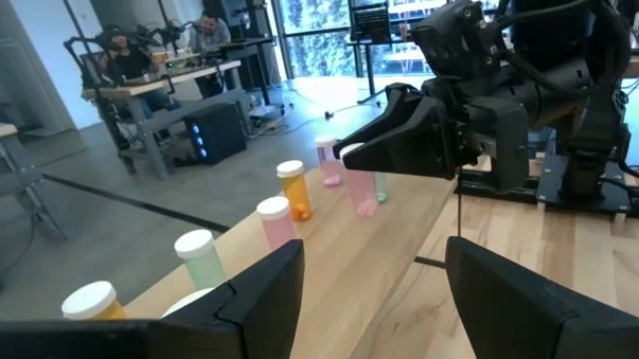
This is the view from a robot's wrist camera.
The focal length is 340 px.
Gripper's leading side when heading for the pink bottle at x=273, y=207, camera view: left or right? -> Left.
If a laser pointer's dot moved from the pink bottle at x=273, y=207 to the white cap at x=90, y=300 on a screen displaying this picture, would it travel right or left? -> Left.
